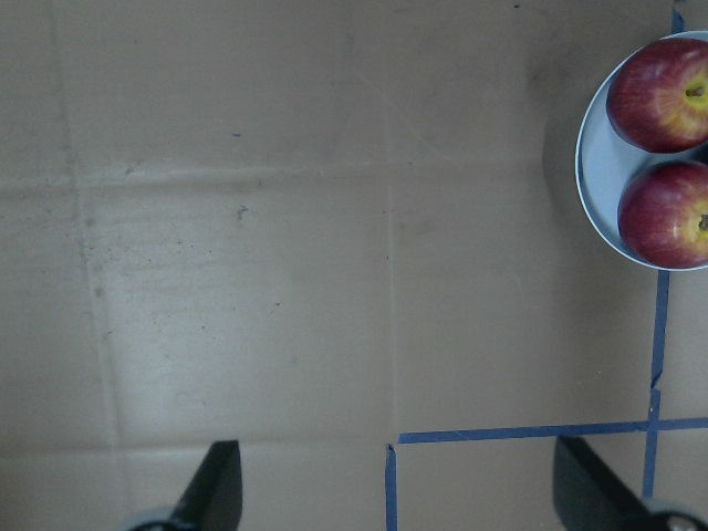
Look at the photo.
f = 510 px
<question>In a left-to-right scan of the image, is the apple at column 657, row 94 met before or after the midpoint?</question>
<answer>after</answer>
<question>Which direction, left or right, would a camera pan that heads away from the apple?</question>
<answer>left</answer>
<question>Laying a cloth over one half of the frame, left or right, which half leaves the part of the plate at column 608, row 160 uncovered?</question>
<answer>left</answer>
